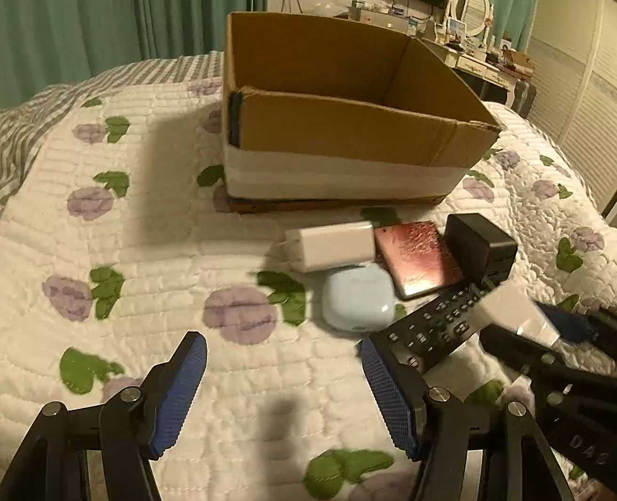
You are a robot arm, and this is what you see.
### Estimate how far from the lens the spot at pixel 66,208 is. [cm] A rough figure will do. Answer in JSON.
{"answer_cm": 16}

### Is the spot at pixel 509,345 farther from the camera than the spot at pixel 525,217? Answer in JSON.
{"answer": false}

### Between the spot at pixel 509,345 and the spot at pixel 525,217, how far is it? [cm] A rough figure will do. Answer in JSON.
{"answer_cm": 21}

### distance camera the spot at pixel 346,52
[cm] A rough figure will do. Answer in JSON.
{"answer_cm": 24}

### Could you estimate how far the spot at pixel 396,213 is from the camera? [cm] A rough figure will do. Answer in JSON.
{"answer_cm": 22}

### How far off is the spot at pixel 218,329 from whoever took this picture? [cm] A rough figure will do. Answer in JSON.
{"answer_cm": 14}

